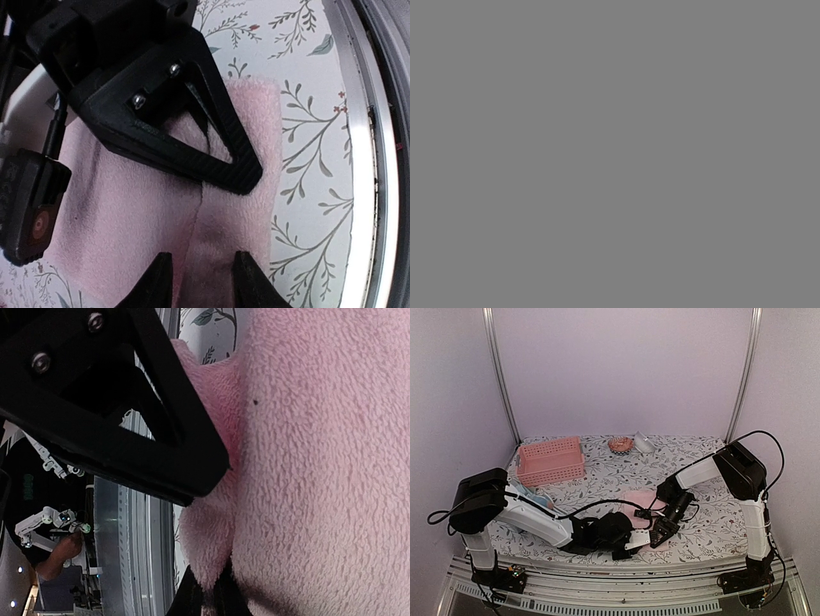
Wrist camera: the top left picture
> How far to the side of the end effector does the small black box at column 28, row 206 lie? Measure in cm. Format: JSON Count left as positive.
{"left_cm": 7.2}
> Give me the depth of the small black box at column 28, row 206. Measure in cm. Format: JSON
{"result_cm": 6.8}
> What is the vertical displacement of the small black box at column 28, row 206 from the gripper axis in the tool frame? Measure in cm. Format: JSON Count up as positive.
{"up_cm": 3.7}
